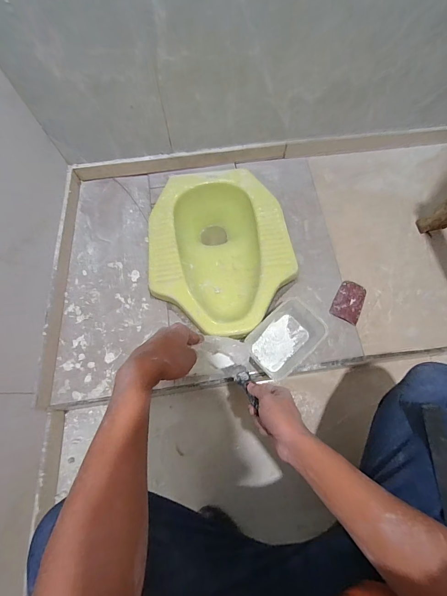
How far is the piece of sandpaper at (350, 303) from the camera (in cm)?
74.9
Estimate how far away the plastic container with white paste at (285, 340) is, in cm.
69.6
